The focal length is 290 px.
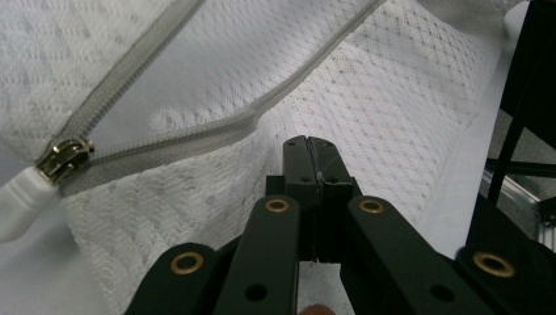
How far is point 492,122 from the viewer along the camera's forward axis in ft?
0.56

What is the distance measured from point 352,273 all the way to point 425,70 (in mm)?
148

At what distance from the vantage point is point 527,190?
1.18 m

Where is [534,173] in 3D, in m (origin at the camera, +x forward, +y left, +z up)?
(1.043, -0.946, -0.060)

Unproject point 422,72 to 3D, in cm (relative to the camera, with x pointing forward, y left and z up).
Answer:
(17.2, -8.8, 5.1)

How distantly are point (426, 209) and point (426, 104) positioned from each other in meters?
0.07

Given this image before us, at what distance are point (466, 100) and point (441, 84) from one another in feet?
0.06

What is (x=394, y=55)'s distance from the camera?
17.0 cm

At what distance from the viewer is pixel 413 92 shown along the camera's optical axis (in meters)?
0.16

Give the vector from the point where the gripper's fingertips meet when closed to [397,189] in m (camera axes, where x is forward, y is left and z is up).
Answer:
(0.015, -0.043, -0.012)

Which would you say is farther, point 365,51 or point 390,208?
point 365,51

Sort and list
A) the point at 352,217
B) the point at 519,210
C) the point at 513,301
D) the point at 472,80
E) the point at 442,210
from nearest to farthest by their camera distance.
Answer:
the point at 513,301
the point at 352,217
the point at 442,210
the point at 472,80
the point at 519,210

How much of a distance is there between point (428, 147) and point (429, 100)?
0.04 metres

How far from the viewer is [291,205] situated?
7.1 centimetres

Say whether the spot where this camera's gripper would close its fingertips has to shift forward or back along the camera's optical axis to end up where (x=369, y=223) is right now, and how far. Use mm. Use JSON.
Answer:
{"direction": "back", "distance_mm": 47}

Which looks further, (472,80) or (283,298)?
(472,80)

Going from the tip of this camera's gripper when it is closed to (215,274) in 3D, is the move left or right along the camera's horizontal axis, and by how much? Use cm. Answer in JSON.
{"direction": "left", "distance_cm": 2.2}

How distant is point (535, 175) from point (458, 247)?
126.8cm

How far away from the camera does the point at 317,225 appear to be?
8.0cm

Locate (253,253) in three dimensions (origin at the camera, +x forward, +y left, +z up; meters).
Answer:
(0.057, 0.005, -0.019)

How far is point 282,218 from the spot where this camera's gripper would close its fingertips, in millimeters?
47

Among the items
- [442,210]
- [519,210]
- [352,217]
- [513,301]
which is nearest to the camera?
[513,301]

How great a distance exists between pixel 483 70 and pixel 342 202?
180mm

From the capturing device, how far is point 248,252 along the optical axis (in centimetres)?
5.7

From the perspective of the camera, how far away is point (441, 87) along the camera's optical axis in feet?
0.56

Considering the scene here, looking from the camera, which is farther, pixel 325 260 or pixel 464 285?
pixel 325 260

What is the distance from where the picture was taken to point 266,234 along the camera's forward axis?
0.06m
